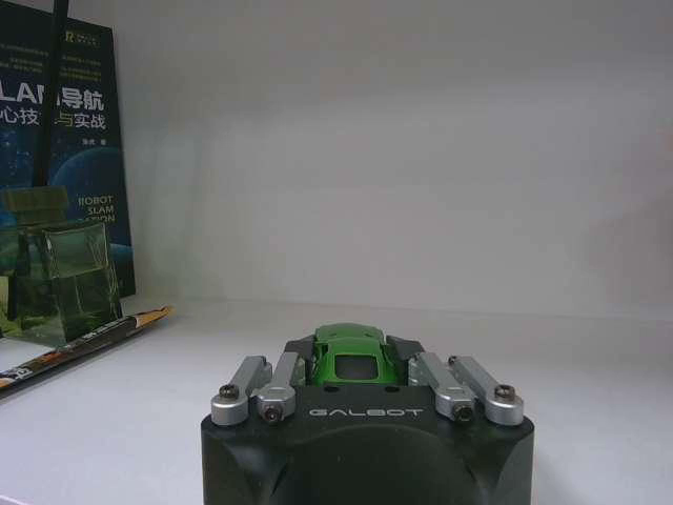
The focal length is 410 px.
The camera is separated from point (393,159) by 0.364 meters.
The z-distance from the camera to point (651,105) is 0.297 meters.
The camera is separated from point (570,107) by 0.312 meters.
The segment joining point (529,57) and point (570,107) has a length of 0.050 meters.
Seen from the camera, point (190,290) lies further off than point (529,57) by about 0.145 meters.
